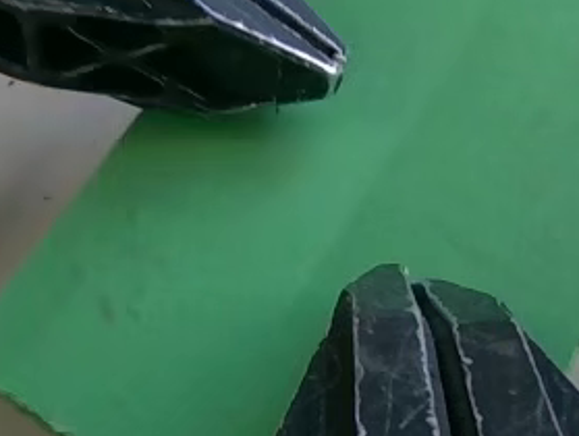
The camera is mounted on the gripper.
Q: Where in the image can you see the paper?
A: (528, 61)
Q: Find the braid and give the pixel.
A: The camera can't see the braid from here.
